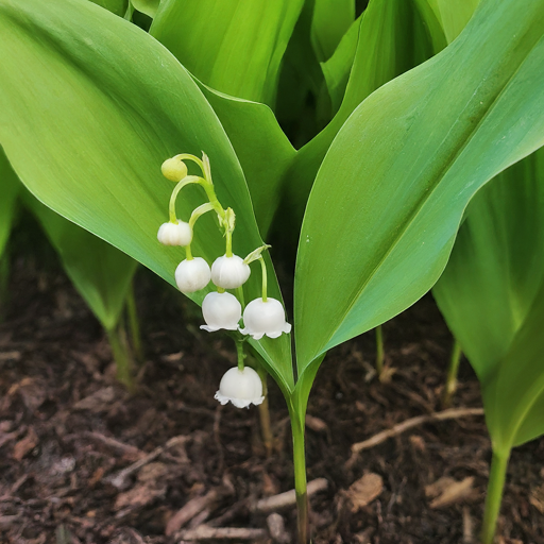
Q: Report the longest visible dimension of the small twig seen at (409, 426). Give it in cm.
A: 3.7 centimetres end to end.
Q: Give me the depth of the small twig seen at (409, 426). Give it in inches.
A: Around 7.5 inches.
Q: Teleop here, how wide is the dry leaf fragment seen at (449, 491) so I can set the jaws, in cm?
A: Looks like 0.7 centimetres.
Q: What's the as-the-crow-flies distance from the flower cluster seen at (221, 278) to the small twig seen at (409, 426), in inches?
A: Roughly 3.6 inches.
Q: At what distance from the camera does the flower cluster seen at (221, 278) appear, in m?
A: Roughly 0.123 metres.
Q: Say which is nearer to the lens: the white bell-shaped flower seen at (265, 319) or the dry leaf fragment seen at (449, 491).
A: The white bell-shaped flower sits closer.
